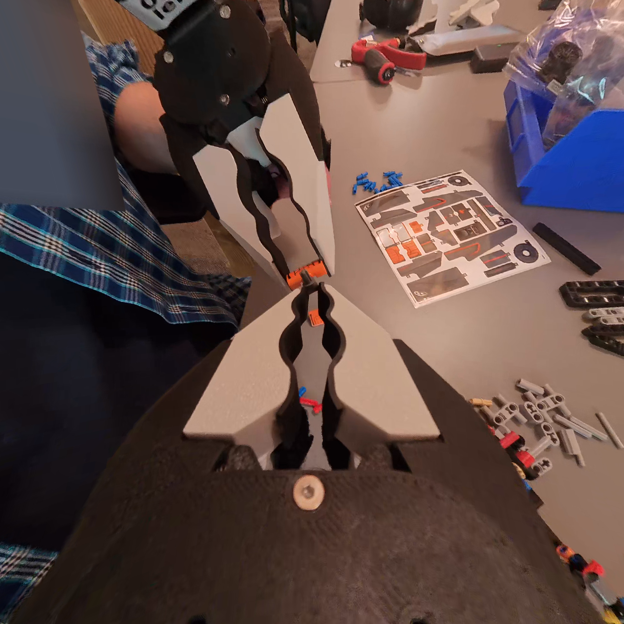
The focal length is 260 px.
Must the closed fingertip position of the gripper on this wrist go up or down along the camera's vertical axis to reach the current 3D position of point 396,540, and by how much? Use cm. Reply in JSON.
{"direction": "down", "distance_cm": 5.3}

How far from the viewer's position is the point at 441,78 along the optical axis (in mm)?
456

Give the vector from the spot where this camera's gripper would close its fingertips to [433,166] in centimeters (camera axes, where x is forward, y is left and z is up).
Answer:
(19.7, -16.2, 17.9)

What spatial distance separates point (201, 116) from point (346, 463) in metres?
0.25

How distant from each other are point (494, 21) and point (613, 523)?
2.844 feet

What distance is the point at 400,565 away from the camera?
0.04m

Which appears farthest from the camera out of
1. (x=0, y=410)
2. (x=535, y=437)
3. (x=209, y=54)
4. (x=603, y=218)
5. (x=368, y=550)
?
(x=603, y=218)

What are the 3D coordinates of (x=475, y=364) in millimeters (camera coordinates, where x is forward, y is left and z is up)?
(225, -141, -45)

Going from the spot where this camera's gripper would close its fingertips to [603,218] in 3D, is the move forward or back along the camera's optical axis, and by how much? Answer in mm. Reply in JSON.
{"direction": "forward", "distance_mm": 131}

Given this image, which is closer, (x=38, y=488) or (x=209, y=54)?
(x=38, y=488)

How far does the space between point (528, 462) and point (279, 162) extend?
0.796 feet

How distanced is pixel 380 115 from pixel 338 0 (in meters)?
0.61

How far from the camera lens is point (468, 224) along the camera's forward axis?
0.29m

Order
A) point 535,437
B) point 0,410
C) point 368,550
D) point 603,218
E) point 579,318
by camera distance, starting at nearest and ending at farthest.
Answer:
point 368,550, point 0,410, point 535,437, point 579,318, point 603,218

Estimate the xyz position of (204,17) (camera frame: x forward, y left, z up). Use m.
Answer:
(0.144, 0.059, 0.162)

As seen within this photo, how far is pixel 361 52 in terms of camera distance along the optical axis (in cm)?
49.8

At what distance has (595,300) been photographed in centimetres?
23.6

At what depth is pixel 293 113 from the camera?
0.481 ft

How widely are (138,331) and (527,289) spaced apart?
13.49 inches

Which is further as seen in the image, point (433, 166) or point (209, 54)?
point (433, 166)

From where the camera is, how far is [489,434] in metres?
0.06

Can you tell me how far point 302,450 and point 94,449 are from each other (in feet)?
0.44

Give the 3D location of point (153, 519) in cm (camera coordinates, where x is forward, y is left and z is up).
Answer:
(4.6, 2.8, -3.6)

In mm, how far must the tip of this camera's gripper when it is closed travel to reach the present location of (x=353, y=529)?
120

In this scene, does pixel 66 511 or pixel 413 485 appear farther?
pixel 66 511

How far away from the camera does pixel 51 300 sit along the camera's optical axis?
0.15 meters

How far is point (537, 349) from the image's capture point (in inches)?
8.92
